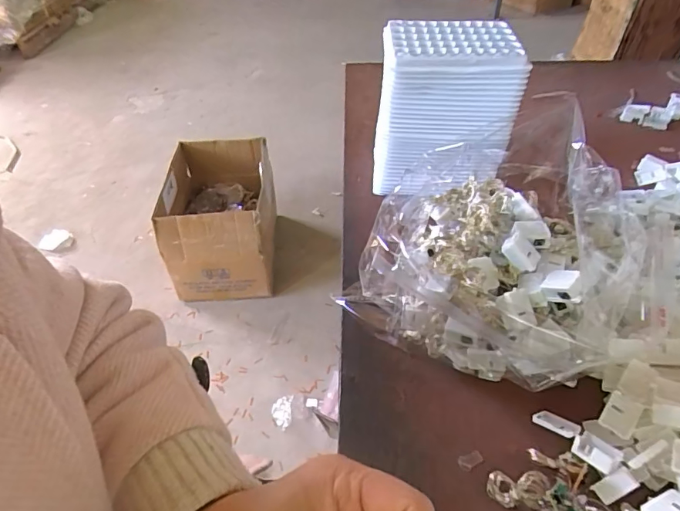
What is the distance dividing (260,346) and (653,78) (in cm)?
101.1

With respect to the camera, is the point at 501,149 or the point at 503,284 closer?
the point at 503,284

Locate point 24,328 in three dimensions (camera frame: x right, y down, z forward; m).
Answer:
(-0.143, 0.033, 0.205)

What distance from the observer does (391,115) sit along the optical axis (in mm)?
465

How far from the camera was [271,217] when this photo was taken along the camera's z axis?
1.301 m

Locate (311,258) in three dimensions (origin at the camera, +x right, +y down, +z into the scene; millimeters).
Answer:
(-94, 9, 1507)

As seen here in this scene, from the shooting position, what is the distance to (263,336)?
125.8cm

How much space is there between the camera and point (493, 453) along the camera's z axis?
0.335 meters

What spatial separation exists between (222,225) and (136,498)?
0.944m

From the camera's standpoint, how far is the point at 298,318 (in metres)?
1.289

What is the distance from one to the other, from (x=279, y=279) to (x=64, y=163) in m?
1.114

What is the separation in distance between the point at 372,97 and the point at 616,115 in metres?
0.342

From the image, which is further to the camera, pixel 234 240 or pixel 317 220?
pixel 317 220

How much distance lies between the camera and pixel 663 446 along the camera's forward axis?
30.6 cm

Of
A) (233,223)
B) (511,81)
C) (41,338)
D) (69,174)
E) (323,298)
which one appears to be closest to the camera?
(41,338)

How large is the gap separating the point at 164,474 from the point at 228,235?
3.120 ft

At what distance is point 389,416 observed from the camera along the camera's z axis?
0.356m

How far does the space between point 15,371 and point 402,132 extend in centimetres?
38.9

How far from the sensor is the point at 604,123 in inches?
25.10

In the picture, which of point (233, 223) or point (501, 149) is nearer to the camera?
point (501, 149)

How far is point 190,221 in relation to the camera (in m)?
1.134

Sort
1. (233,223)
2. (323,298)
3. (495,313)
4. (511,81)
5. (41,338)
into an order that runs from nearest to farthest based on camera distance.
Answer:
(41,338)
(495,313)
(511,81)
(233,223)
(323,298)

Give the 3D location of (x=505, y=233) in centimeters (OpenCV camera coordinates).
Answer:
(12.6, -1.7, 35.6)
